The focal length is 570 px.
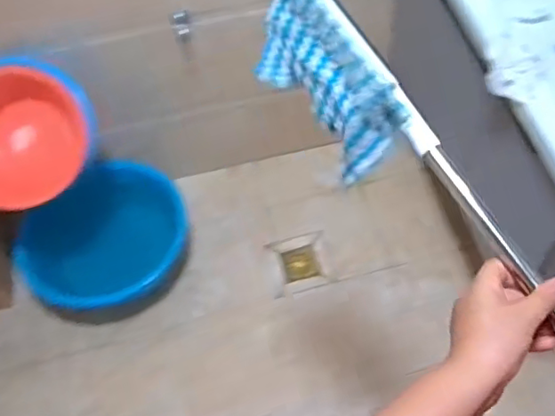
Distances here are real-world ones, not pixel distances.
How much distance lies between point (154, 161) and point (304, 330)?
1.879 ft

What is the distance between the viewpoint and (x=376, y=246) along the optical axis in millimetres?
1439

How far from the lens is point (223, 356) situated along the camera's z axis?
139.2 centimetres

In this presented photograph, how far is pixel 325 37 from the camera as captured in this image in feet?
1.715

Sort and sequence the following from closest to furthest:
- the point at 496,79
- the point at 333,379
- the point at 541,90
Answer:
the point at 496,79, the point at 541,90, the point at 333,379

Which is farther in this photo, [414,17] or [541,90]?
[414,17]

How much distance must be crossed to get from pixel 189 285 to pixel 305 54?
3.435 feet

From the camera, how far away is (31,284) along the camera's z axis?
1374 millimetres

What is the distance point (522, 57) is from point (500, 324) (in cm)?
55.6

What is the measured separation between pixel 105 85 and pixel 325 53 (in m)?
0.954

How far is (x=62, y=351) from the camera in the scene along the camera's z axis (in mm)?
1378

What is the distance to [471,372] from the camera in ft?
1.350

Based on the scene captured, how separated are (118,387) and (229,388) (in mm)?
241

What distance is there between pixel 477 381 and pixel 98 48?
1165mm

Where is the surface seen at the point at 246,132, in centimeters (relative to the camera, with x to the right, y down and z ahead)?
(-6.9, -19.7, 148.7)

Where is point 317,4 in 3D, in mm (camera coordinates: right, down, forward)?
(40, -185, 514)

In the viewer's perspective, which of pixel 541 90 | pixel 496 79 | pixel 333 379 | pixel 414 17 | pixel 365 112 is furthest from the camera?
pixel 333 379

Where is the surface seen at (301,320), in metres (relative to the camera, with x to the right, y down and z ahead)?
(0.069, 0.284, 1.434)

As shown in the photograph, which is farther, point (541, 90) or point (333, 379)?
point (333, 379)

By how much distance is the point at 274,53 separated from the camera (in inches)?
22.75

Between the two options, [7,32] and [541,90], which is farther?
[7,32]

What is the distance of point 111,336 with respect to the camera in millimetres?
1416

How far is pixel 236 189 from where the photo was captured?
5.079 feet
